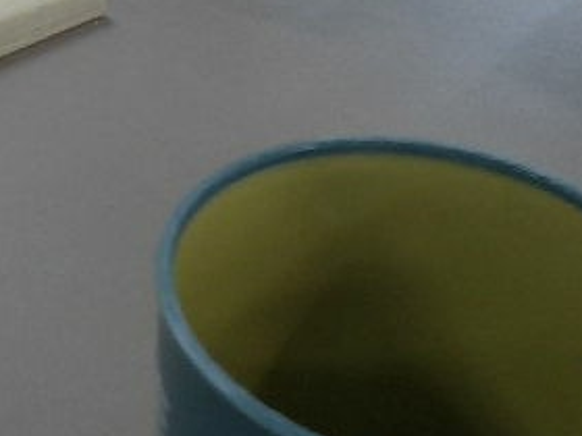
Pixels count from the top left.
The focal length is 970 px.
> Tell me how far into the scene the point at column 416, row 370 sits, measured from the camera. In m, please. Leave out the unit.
0.197
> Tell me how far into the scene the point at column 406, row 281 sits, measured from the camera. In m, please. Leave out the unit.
0.189
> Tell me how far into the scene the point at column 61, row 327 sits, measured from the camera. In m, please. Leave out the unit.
0.269
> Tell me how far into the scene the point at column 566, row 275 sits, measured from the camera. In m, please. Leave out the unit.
0.172
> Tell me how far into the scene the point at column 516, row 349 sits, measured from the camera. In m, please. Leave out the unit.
0.183
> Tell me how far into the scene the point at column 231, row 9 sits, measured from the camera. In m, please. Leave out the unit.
0.476
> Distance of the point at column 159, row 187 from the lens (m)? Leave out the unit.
0.334
